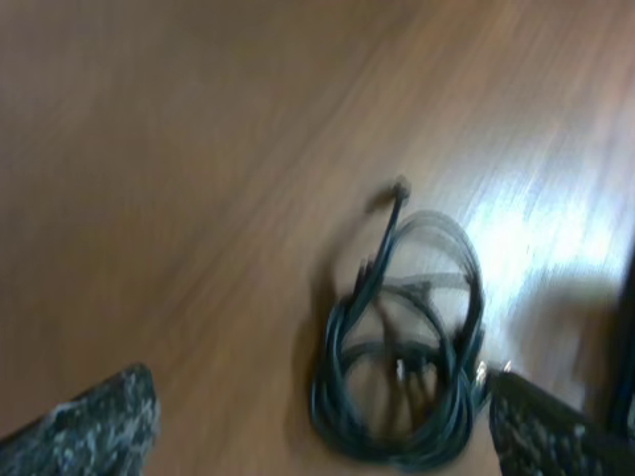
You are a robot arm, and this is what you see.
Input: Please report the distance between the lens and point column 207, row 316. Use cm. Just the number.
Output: 31.3
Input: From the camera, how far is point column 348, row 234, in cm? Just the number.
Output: 35.0
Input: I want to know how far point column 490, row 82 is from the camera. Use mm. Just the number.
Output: 422
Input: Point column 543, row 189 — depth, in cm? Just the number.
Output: 40.1
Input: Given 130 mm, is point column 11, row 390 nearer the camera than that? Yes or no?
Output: No
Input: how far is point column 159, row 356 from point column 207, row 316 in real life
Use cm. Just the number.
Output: 4.1
